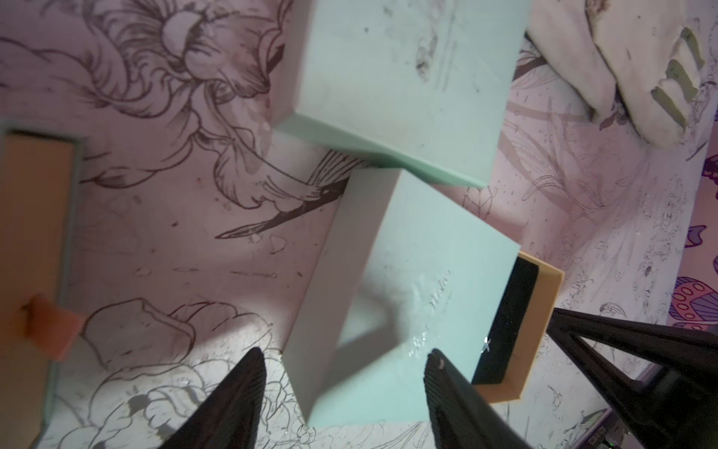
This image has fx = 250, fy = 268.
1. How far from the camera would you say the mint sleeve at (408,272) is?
0.099 m
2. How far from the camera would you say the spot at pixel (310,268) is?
0.120 m
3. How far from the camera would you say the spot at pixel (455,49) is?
0.092 m
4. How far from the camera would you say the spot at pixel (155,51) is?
0.082 m
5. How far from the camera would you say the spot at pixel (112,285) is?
0.087 m
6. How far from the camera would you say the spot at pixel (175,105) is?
0.087 m
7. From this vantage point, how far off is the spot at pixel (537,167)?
0.192 m
